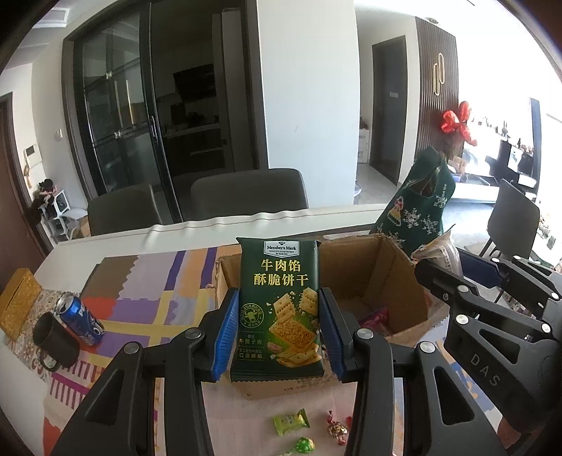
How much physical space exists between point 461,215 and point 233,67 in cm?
272.2

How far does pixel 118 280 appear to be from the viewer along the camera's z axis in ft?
1.427

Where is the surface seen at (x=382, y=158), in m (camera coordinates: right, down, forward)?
(1.680, -1.297, 3.027)

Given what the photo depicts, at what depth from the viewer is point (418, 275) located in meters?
0.127

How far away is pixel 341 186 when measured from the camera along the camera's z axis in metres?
1.429

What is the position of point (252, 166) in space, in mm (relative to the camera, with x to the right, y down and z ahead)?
(-183, -510, 1467)

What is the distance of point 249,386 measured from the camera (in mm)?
176

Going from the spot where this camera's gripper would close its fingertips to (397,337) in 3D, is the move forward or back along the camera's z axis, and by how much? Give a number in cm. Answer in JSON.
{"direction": "forward", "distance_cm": 3.2}

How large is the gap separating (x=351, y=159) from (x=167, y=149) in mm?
2812

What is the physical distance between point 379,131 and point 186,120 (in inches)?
121.85

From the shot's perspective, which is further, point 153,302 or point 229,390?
point 153,302

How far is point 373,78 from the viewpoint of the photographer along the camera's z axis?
237.6 cm

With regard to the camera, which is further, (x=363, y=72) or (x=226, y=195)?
(x=363, y=72)

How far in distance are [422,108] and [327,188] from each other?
5.458 ft

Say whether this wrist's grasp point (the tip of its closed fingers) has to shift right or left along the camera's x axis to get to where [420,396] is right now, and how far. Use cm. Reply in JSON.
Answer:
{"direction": "right", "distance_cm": 4.5}

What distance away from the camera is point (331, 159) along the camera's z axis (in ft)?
4.293

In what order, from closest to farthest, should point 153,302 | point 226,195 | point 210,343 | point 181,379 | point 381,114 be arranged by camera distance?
point 181,379 < point 210,343 < point 153,302 < point 226,195 < point 381,114

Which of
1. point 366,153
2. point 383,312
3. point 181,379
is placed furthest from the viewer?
point 366,153

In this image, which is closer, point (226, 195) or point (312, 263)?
point (312, 263)

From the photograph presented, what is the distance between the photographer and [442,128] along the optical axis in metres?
1.713

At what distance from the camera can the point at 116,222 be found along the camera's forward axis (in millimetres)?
686

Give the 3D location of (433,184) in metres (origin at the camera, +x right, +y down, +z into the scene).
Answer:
(0.288, -0.101, 0.316)

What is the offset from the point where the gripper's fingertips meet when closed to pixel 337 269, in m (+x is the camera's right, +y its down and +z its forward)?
(0.085, 0.010, 0.171)

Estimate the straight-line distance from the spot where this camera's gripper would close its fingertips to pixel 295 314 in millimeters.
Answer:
24

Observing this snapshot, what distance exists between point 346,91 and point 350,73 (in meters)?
0.125

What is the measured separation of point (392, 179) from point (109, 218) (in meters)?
3.173

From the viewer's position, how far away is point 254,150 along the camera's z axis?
1296mm
